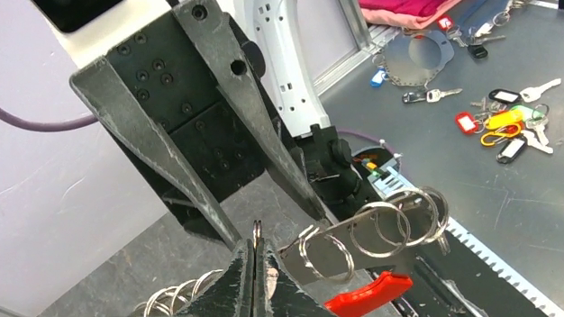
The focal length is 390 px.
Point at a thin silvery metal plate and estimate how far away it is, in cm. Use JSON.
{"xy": [418, 56], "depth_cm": 73.0}
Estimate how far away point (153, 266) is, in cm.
77.6
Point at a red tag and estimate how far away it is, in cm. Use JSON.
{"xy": [466, 122], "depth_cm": 58.6}
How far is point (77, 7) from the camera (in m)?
0.183
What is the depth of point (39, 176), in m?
0.753
